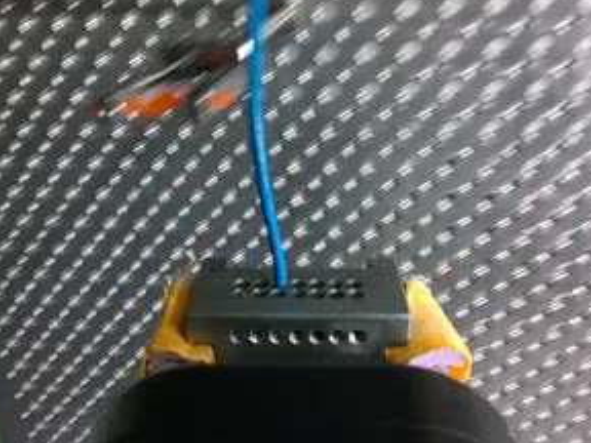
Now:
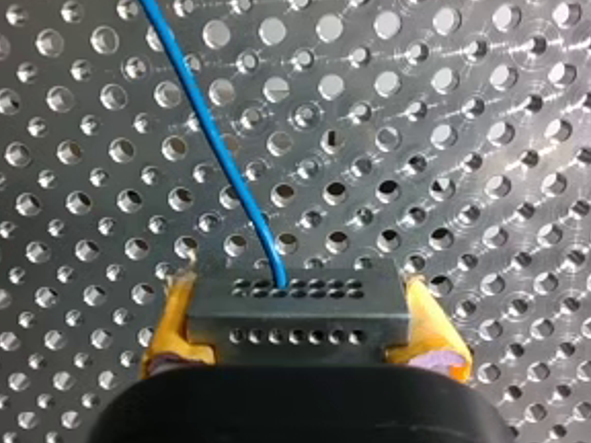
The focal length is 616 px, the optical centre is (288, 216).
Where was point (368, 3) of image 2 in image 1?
[435, 221]
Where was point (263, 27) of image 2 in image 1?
[367, 229]
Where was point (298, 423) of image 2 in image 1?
on the gripper
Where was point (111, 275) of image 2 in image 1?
hidden
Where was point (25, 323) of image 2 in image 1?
hidden
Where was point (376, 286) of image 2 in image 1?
on the gripper
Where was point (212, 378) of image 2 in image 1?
on the gripper
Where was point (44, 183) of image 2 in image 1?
hidden
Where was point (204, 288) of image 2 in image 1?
on the gripper
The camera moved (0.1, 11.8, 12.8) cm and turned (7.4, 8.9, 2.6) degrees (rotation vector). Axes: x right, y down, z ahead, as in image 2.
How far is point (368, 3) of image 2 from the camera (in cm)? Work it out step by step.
Match in image 1: (435, 221)
Lens distortion: small
Without the rotation = (435, 221) rotated by (-7.4, -8.9, -2.6) degrees = (339, 296)
Disparity in y = 296 - 3 = 293 px
Pixels from centre = 296 - 216 = 80 px
Depth = (focal length * move down - pixels from centre * move ahead) / disparity = (616 * 11.8 - 80 * 12.8) / 293 = (7268.8 - 1024) / 293 = 6244.8 / 293 = 21.3 cm
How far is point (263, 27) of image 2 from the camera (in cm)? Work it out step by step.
Match in image 1: (367, 229)
Lens distortion: small
Without the rotation = (367, 229) rotated by (-7.4, -8.9, -2.6) degrees = (273, 308)
Disparity in y = 308 - 27 = 281 px
Pixels from centre = 308 - 216 = 92 px
Depth = (focal length * move down - pixels from centre * move ahead) / disparity = (616 * 11.8 - 92 * 12.8) / 281 = (7268.8 - 1177.6) / 281 = 6091.2 / 281 = 21.7 cm
